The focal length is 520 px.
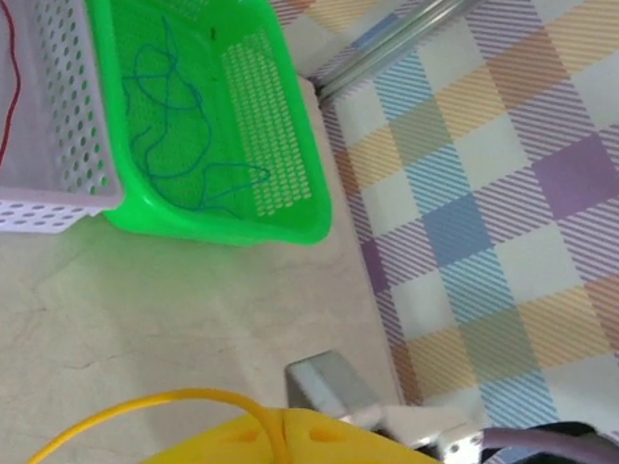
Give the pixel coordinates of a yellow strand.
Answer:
(167,395)

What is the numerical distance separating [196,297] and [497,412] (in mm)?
461

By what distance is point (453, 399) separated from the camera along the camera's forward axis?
29.68 inches

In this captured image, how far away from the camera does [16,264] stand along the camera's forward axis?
37.6 centimetres

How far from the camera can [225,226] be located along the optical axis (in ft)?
1.412

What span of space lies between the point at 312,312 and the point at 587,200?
1.256ft

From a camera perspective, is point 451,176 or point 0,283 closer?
point 0,283

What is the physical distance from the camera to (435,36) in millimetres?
850

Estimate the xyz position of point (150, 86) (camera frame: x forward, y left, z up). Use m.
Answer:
(0.563, 0.175, 0.159)

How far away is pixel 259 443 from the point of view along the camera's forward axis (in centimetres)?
7.7

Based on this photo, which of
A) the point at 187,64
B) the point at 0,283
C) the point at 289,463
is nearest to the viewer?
the point at 289,463

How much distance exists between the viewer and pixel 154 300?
0.462 meters

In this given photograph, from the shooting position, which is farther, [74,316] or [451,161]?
[451,161]

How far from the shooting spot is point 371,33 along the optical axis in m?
0.868

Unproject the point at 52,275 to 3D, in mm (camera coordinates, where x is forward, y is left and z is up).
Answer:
(396, 202, -34)

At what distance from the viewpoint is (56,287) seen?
0.394m

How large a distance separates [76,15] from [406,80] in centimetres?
57.7

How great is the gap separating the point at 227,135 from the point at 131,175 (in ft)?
0.891
